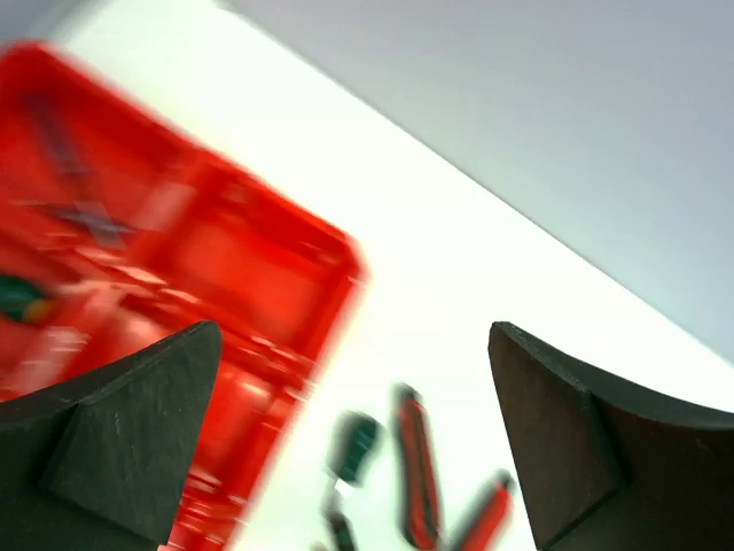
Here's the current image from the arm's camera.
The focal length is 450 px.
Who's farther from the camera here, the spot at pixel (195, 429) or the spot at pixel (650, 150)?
The spot at pixel (650, 150).

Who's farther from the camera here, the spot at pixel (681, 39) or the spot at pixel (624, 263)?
The spot at pixel (624, 263).

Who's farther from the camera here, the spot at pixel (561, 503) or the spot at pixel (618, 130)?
The spot at pixel (618, 130).

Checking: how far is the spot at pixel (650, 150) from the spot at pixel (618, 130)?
Approximately 0.040 m.

